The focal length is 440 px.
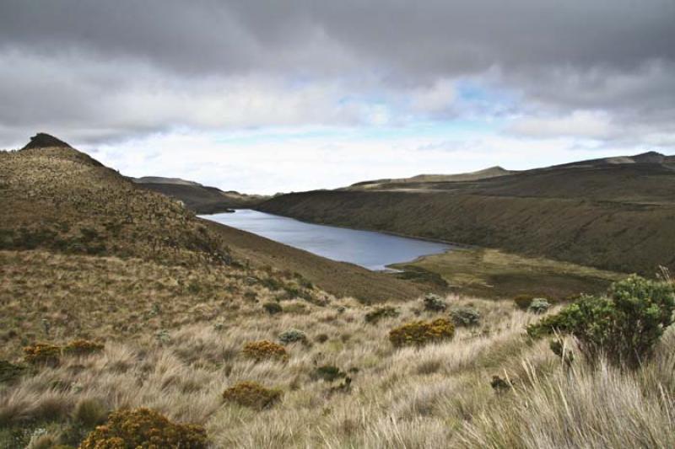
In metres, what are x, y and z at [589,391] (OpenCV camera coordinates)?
(1.77, 1.17, 3.08)

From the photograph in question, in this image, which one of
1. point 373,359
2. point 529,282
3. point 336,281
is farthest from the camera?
point 529,282

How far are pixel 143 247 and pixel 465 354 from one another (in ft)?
93.7

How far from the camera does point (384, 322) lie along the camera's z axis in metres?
15.3

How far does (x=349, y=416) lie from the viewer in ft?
16.3

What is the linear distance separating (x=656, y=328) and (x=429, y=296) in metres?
14.0

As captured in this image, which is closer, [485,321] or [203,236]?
[485,321]

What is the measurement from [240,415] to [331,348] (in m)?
5.80

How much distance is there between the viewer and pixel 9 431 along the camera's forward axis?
5.41 m

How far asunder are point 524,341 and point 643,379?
12.5 ft

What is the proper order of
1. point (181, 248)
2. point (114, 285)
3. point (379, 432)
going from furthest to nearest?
point (181, 248) → point (114, 285) → point (379, 432)

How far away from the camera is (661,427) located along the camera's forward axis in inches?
101

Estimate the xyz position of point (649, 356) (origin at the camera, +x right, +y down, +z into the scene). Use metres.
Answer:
(3.39, 1.44, 4.77)

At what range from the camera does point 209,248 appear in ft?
123

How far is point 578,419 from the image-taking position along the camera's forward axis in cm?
298

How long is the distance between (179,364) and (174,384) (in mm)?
1347

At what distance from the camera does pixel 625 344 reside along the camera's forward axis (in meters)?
4.86

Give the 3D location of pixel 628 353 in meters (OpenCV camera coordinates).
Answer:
(3.20, 1.42, 4.82)

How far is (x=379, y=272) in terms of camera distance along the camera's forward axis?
190 feet

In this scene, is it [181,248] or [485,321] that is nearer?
[485,321]

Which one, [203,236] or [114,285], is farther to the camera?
[203,236]

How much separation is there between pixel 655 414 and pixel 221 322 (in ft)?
51.6

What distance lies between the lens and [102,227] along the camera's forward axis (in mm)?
33250
